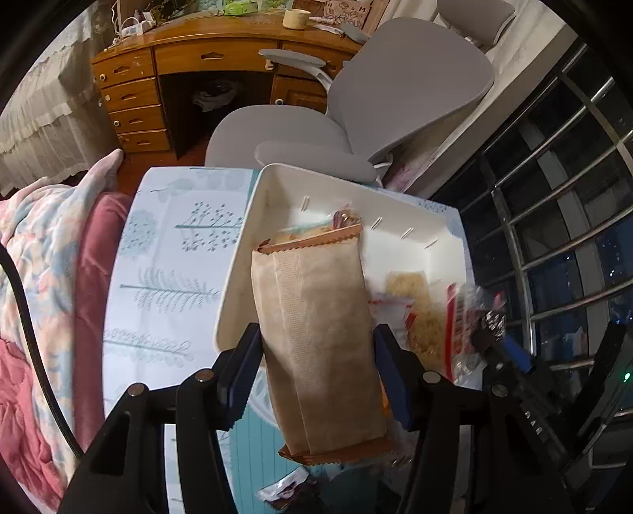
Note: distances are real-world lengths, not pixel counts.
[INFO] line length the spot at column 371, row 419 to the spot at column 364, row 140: 61.7 centimeters.
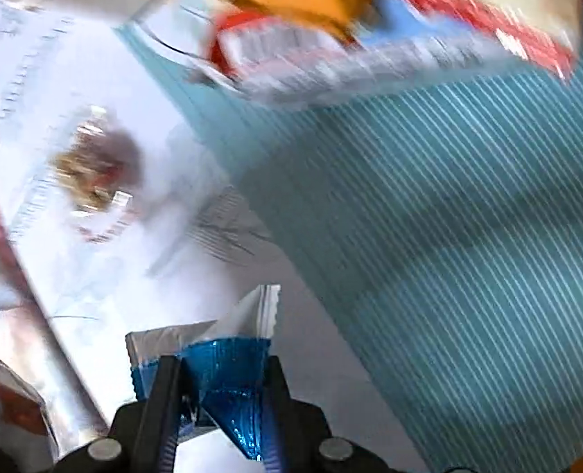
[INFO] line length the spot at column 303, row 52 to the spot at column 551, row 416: 21.3 centimeters.
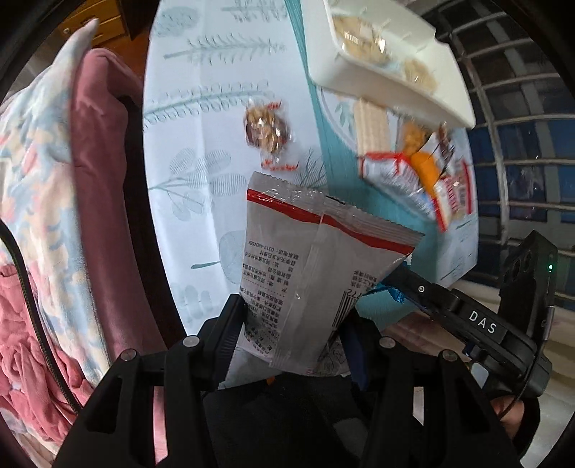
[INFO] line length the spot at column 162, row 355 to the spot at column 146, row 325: 49.2 centimeters.
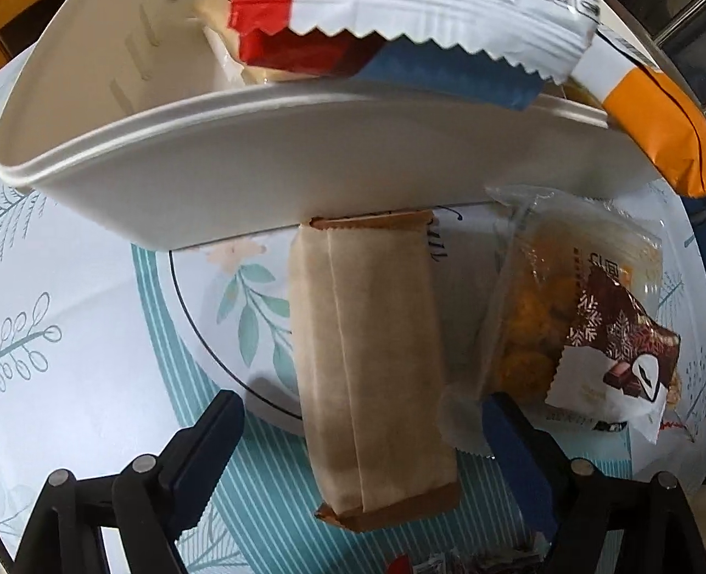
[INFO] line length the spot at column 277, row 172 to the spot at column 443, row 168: 5.5 centimeters.
